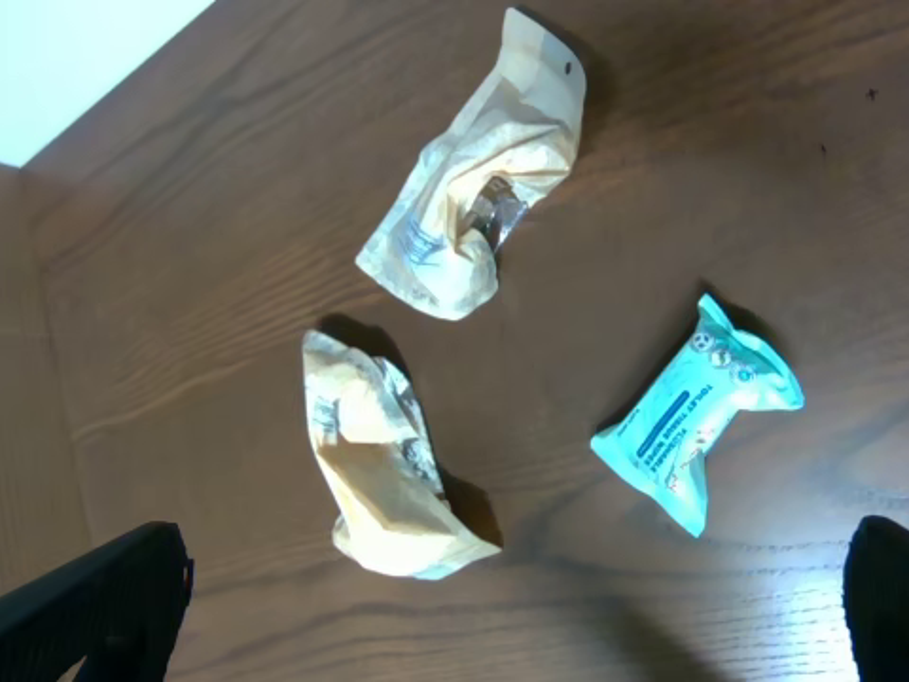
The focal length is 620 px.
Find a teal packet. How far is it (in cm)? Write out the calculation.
Position in the image: (728, 376)
Endpoints: (642, 489), (760, 341)
Size in pixels = sqrt((760 - 642)**2 + (489 - 341)**2) = 189 px
True size ~ 11.0 cm
Depth = focal length * true size / size in pixels = 620 * 11.0 / 189 = 36.1 cm
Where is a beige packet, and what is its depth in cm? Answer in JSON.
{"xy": [400, 531], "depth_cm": 42.6}
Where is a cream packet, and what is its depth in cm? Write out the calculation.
Position in the image: (497, 161)
Endpoints: (409, 302), (565, 48)
Size in pixels = sqrt((565 - 409)**2 + (302 - 48)**2) = 298 px
True size ~ 20.3 cm
Depth = focal length * true size / size in pixels = 620 * 20.3 / 298 = 42.2 cm
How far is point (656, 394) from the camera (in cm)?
36.5
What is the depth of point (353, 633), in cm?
50.8
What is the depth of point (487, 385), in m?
0.459
